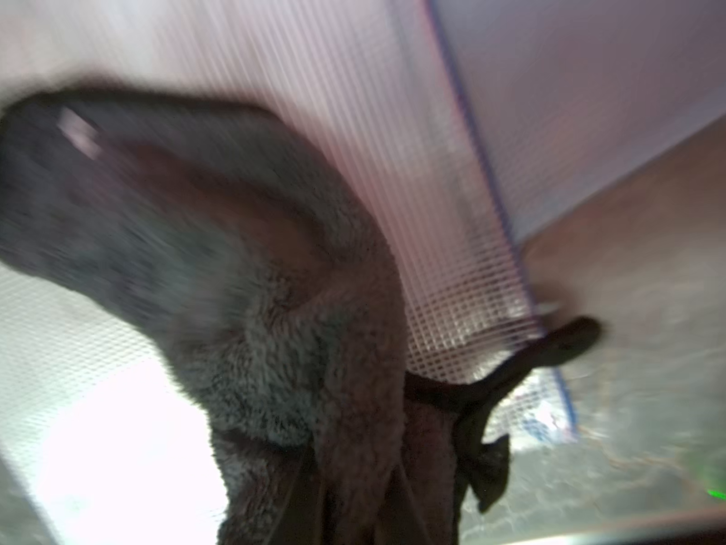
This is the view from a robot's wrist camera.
point (201, 132) z distance from camera: 4.2 inches
est. distance point (707, 253) to point (612, 422): 2.9 inches
point (487, 117) z-depth: 4.6 inches
